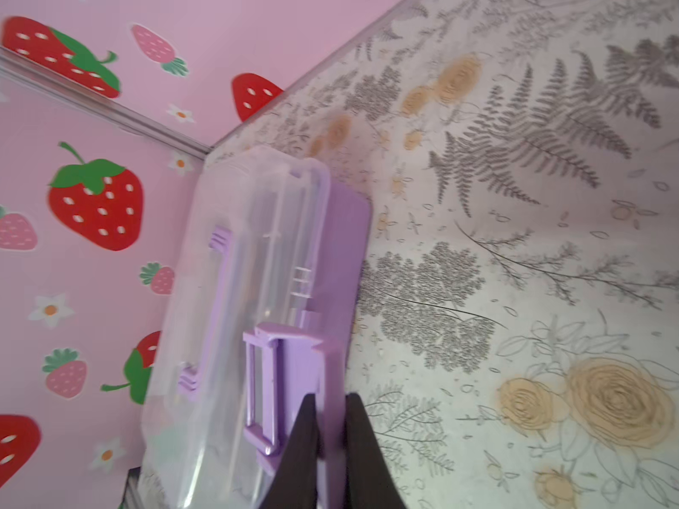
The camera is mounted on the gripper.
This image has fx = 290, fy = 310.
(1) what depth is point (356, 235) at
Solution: 0.273 metres
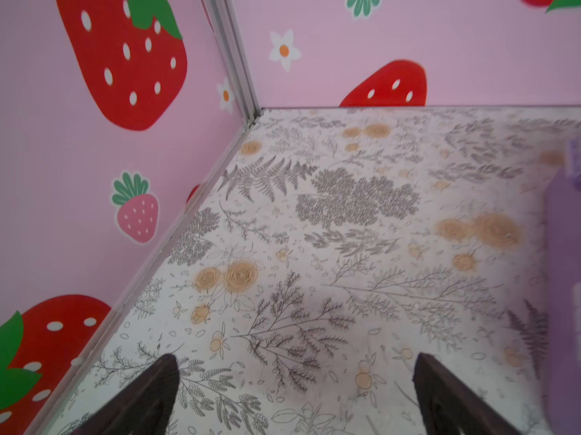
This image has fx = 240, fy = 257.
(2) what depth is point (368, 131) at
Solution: 0.407 metres
